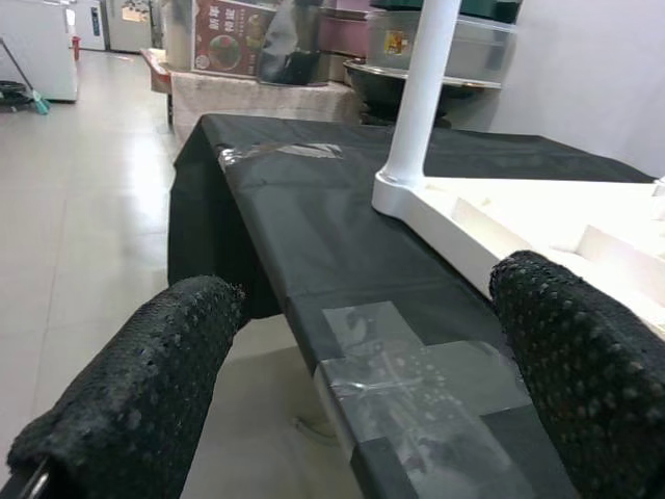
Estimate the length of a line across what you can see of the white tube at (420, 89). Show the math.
Actual size ≈ 3.5 cm
Opposite edges: (405, 85), (440, 95)
Apparent size = √((440 - 405)² + (95 - 85)²) = 36 px
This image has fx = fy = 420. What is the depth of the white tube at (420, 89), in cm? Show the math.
Depth = focal length · actual size / apparent size = 420 · 3.5 / 36 = 40.8 cm
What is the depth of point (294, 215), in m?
0.41
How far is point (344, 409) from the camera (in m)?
0.22
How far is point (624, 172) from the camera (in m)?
0.82
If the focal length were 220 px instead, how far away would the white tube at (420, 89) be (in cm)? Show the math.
Depth = focal length · actual size / apparent size = 220 · 3.5 / 36 = 21.4 cm
